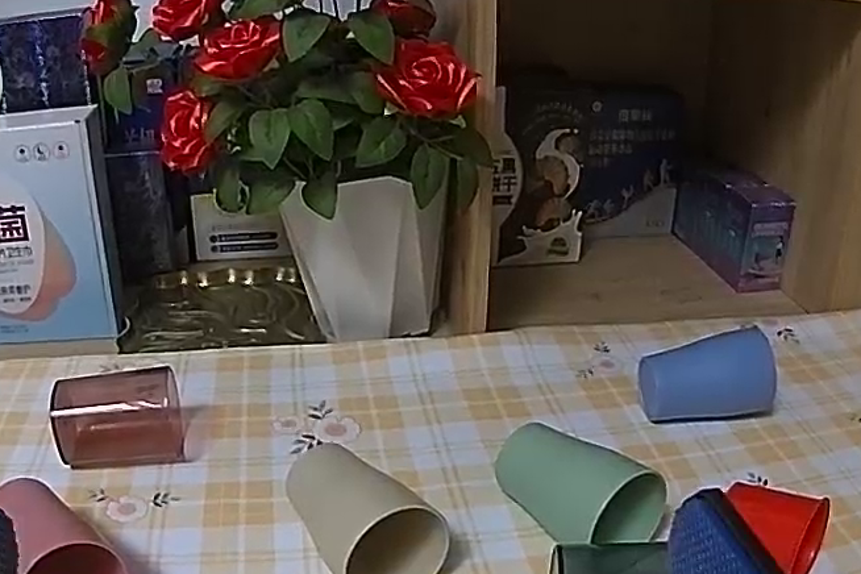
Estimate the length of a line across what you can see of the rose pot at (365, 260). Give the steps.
Real span: about 13.5 cm
Edges: (298, 267), (441, 251)
Apparent span = sqrt((441 - 298)^2 + (267 - 251)^2) = 144 px
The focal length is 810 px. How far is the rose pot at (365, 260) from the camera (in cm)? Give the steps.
Depth = focal length * real span / apparent span = 810 * 13.5 / 144 = 75.9 cm
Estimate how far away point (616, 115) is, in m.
0.97
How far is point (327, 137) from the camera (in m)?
0.59
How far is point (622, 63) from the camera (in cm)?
100.7
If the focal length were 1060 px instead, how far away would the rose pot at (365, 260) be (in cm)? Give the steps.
Depth = focal length * real span / apparent span = 1060 * 13.5 / 144 = 99.4 cm
